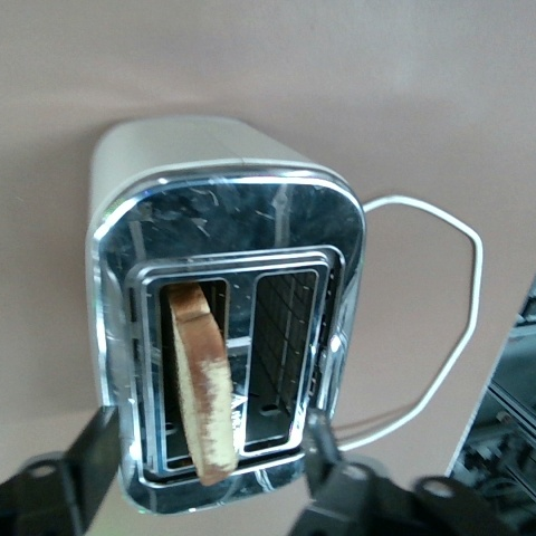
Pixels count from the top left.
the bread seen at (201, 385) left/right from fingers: Left 1 centimetre
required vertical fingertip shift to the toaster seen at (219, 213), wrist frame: Up 8 centimetres
